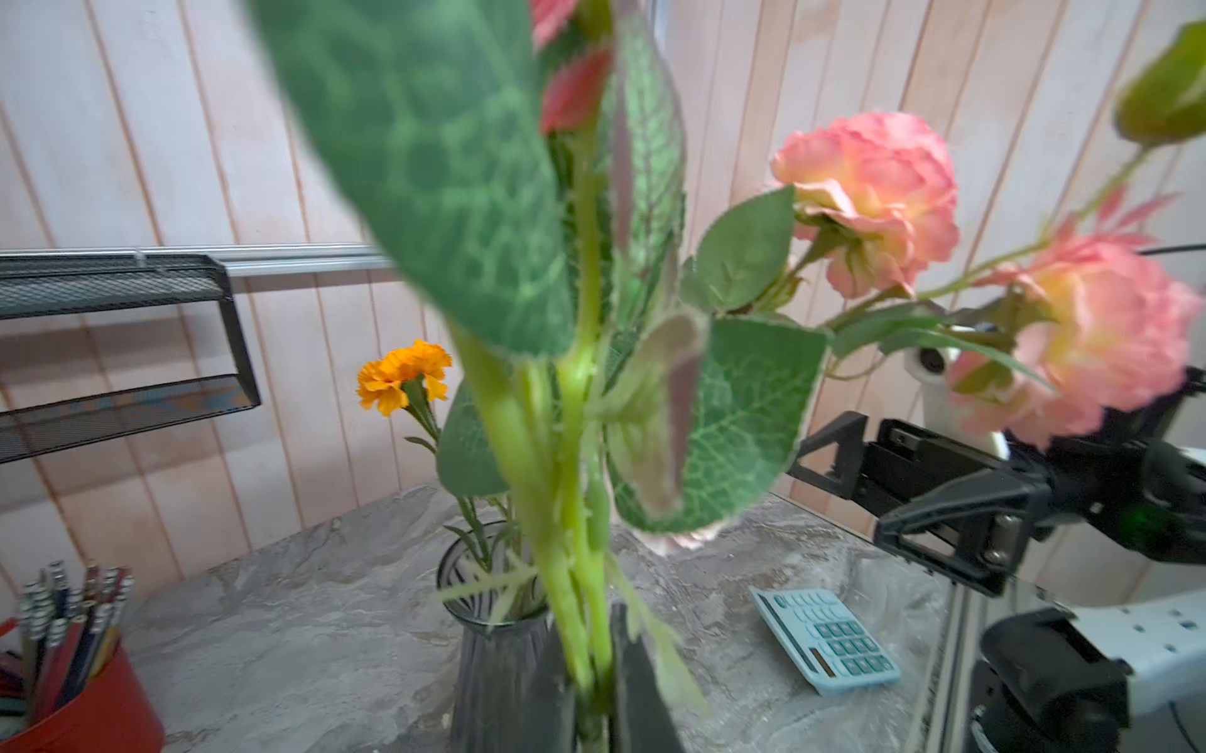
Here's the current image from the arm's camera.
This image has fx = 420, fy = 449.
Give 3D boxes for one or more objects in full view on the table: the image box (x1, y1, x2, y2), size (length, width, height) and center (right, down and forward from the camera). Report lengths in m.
light blue calculator: [750, 588, 900, 696], [0.113, 0.108, 0.031], [0.253, 0.288, 0.494] m

